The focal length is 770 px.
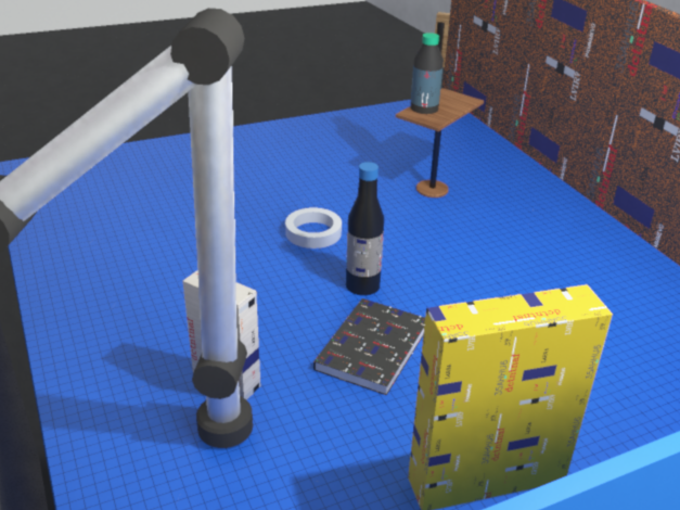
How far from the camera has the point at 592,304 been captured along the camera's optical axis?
2.793 ft

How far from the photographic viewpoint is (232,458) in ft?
3.344

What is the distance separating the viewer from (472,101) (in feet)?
5.086

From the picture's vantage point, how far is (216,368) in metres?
0.957

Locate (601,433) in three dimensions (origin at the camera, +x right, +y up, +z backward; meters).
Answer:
(0.365, -0.249, -1.066)

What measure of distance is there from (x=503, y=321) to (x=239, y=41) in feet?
1.301

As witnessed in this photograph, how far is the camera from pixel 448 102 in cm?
154.2

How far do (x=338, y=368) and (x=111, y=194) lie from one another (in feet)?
2.289

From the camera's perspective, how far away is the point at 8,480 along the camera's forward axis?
124.4 cm

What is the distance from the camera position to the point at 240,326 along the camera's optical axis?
1028 mm

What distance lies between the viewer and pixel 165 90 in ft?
2.453

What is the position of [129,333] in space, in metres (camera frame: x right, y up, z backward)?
(-0.329, -0.123, -1.224)

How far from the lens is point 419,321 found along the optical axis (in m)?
1.234

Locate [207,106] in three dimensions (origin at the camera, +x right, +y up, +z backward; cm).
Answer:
(-13.1, 14.7, -77.3)

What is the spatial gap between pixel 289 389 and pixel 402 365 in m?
0.176

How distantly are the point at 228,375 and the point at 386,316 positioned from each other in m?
0.357
